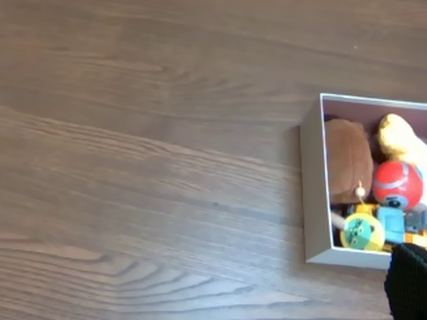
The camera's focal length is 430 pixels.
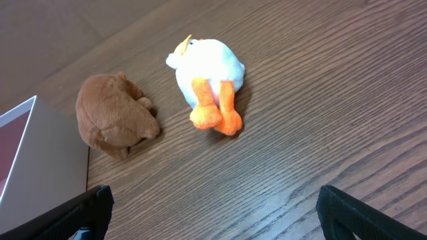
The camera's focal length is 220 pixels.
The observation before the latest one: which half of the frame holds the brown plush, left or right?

right

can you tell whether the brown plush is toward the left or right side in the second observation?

left

